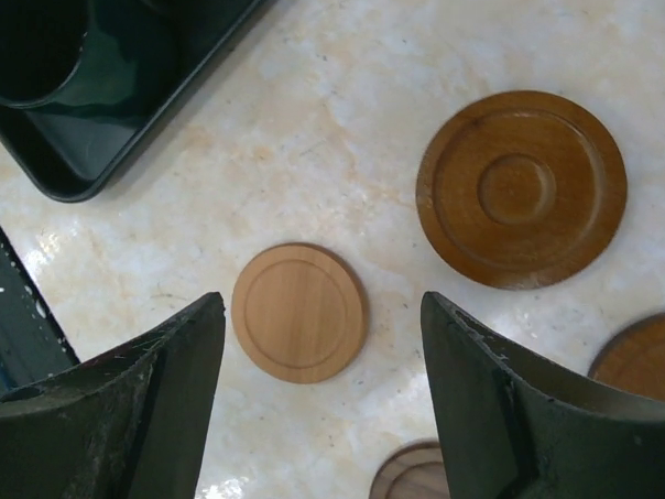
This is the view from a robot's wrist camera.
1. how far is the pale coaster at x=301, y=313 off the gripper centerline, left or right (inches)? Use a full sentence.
The left-right offset of the pale coaster at x=301, y=313 with respect to the end effector is 0.7 in to the left.
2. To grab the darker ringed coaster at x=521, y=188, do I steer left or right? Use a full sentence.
Horizontally, the darker ringed coaster at x=521, y=188 is offset from the gripper to the right.
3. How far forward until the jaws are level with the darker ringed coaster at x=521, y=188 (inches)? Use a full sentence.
Moving straight along its axis, the tool tip reaches the level of the darker ringed coaster at x=521, y=188 after 4.3 in.
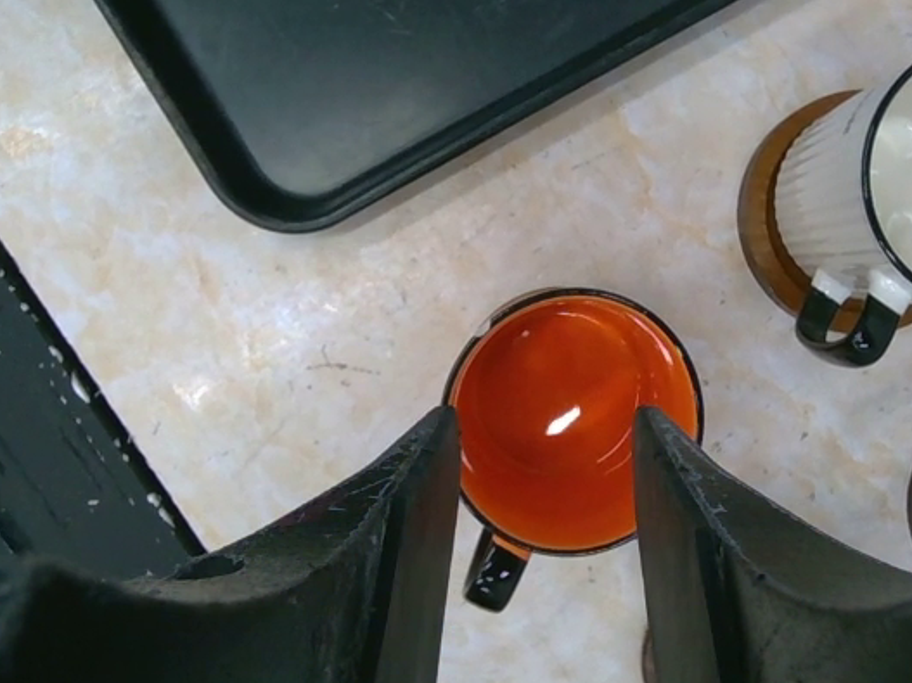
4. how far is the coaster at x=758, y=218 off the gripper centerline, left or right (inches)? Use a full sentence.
The left-right offset of the coaster at x=758, y=218 with respect to the end effector is 3.5 in to the right.
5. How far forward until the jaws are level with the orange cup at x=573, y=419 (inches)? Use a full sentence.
Moving straight along its axis, the tool tip reaches the level of the orange cup at x=573, y=419 after 3.9 in.
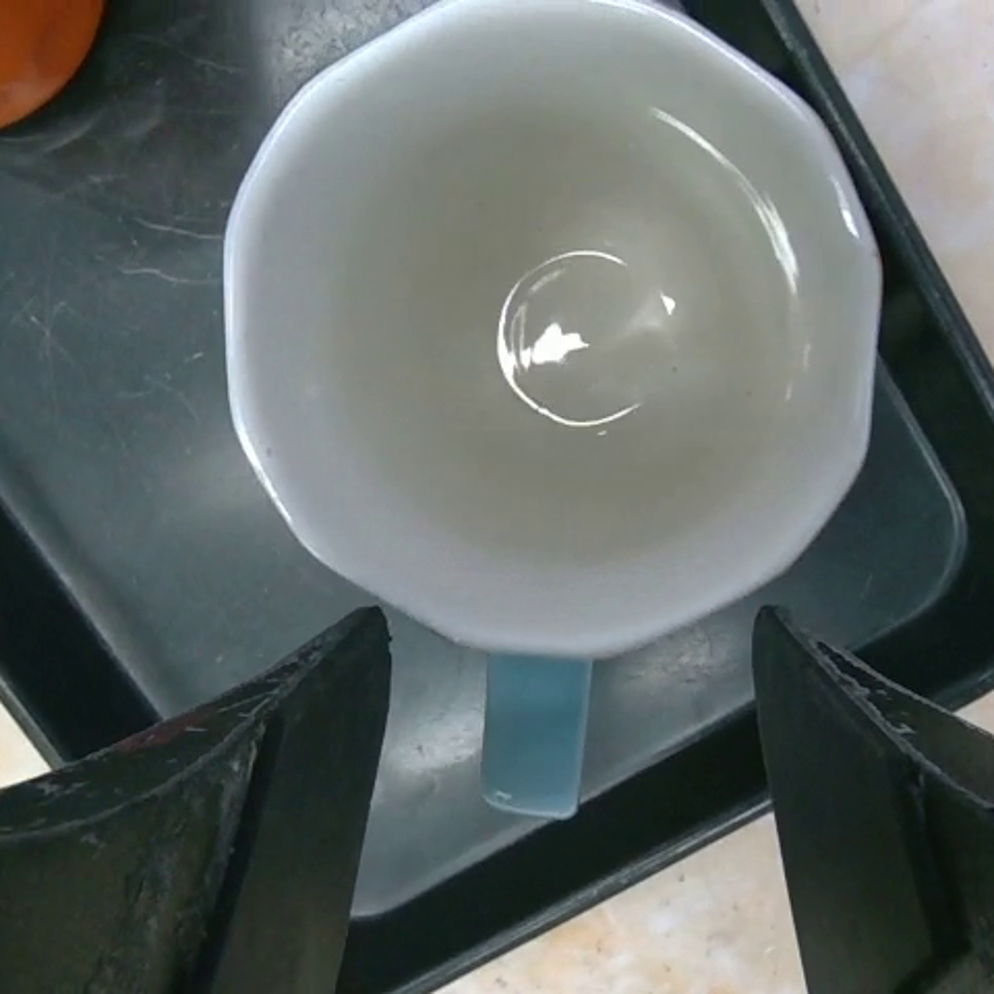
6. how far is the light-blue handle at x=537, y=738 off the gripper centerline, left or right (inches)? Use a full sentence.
The left-right offset of the light-blue handle at x=537, y=738 with respect to the end effector is 0.2 in to the left.
